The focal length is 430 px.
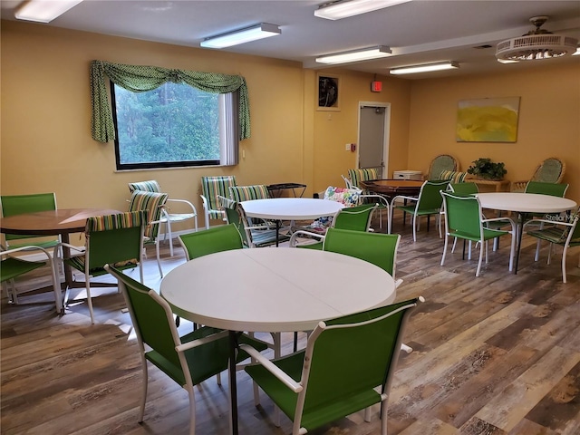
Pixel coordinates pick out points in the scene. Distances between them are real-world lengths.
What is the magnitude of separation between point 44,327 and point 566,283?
458 centimetres

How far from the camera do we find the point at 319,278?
1.96 m

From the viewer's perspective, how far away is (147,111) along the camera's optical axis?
552 centimetres

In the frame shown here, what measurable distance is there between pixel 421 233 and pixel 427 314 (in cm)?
302

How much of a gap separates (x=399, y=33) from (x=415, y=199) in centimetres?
212

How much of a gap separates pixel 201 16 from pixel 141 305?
3.36m

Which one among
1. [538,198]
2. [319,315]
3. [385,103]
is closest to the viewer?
[319,315]

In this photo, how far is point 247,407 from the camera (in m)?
2.26

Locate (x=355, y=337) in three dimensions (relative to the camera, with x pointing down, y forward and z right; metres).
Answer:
(0.39, 1.39, 0.21)

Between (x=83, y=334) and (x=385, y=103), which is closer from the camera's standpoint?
(x=83, y=334)

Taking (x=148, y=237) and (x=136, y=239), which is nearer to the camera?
(x=136, y=239)

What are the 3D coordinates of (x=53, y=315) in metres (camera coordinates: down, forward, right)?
(0.77, 3.37, -1.85)

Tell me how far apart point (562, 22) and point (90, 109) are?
5.06 meters

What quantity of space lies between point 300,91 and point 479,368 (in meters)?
5.30

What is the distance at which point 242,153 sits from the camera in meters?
6.35

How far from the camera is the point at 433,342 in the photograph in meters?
2.96

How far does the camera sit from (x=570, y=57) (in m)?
6.32

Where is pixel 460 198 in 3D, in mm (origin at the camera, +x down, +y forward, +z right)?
(-187, 4340, 1724)

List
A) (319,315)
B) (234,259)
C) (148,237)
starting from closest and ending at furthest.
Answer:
1. (319,315)
2. (234,259)
3. (148,237)

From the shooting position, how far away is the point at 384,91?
8.45 metres

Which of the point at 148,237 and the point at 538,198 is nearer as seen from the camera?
the point at 148,237

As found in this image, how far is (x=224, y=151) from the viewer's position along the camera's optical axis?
6.24 metres

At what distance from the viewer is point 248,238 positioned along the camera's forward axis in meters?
3.64
